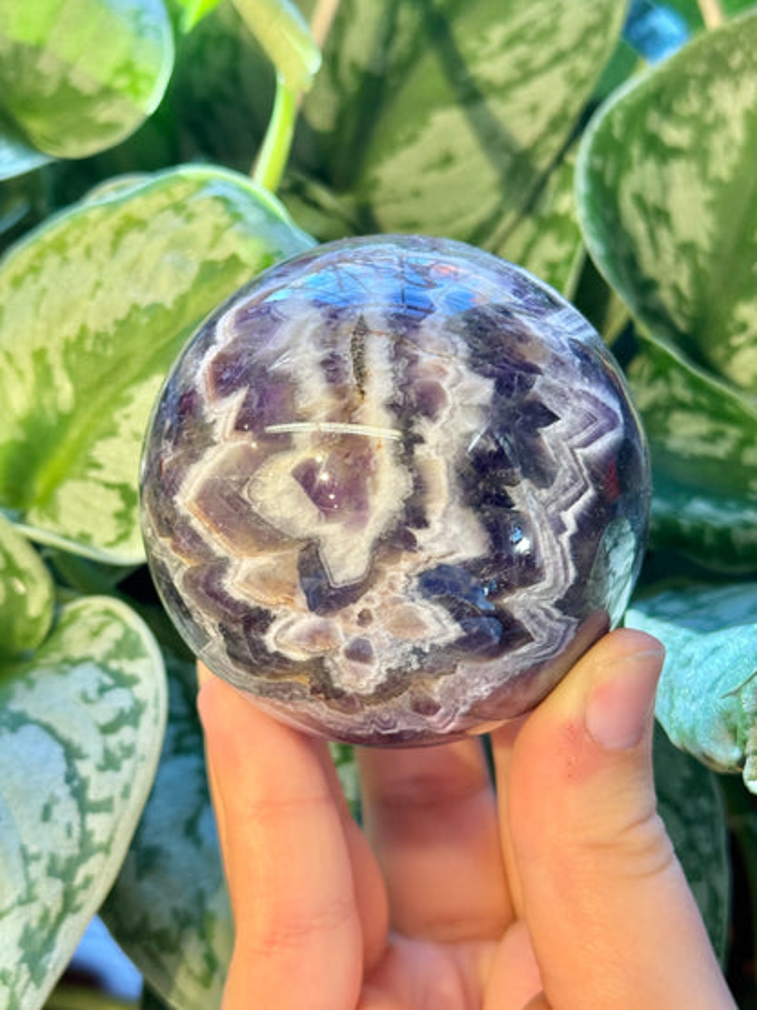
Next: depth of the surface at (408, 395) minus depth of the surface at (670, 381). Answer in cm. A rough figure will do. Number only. -10
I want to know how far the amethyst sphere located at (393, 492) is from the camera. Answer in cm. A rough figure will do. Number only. 21
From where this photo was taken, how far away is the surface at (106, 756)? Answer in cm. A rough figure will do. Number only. 27
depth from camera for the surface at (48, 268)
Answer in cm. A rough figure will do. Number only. 30
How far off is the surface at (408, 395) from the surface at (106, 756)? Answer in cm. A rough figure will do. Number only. 9
